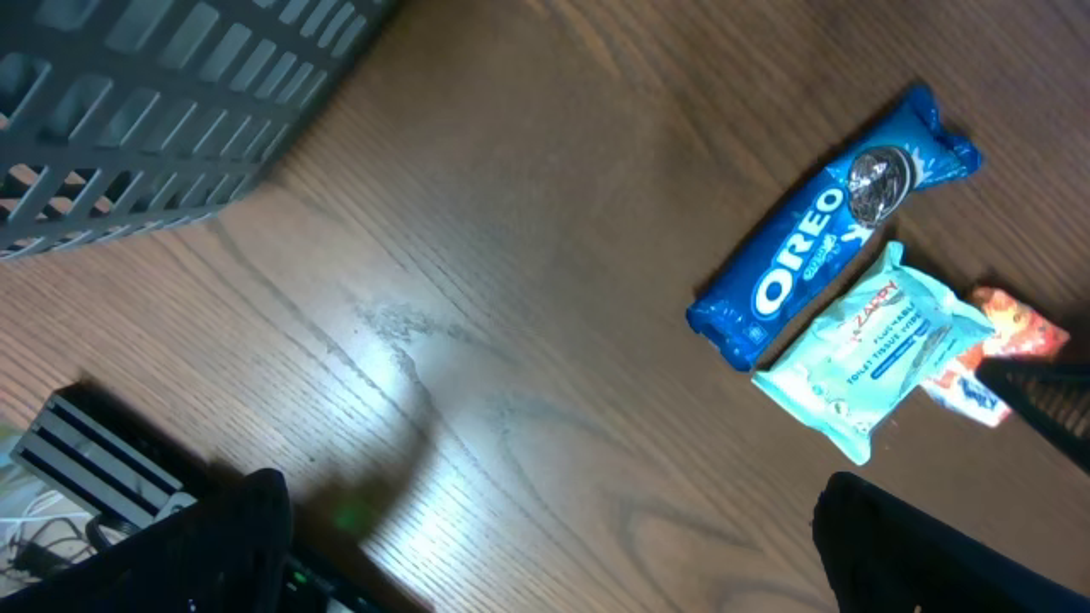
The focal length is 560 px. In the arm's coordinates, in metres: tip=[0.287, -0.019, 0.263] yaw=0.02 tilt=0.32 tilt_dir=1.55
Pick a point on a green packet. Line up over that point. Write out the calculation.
Green packet: pixel (898, 326)
Going straight down, the gripper lands at: (542, 302)
Gap right in the picture: about 0.210 m
Gap up in the picture: about -0.006 m
Picture right, in the arm's axes = (cos(yaw), sin(yaw)) = (cos(0.02), sin(0.02)) = (1.000, 0.020)
Picture up, in the arm's axes = (-sin(yaw), cos(yaw)) = (-0.020, 1.000)
Move = gap right * picture right + gap up * picture up = 0.210 * (1.000, 0.020) + (-0.006) * (-0.020, 1.000) = (0.210, -0.002) m
New position = tip + move = (0.287, -0.019) + (0.210, -0.002) = (0.497, -0.021) m
Distance to move = sqrt(0.210^2 + (-0.002)^2) = 0.210 m
Lined up before the move (within 0.02 m)? 0.210 >= 0.02, so no
